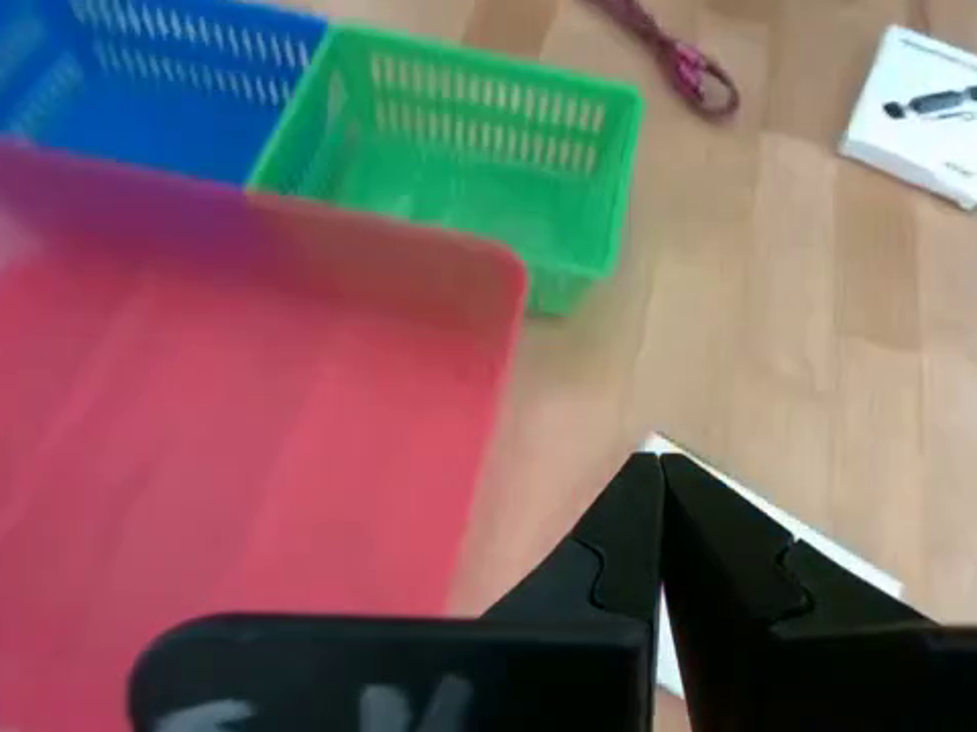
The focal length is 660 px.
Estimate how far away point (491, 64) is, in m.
0.31
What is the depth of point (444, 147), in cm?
35.2
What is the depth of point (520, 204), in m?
0.34
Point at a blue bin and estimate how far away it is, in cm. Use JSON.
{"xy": [145, 82], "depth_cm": 34.3}
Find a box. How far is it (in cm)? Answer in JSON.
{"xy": [923, 133], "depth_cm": 38.7}
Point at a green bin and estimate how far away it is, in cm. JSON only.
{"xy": [442, 135], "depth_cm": 34.7}
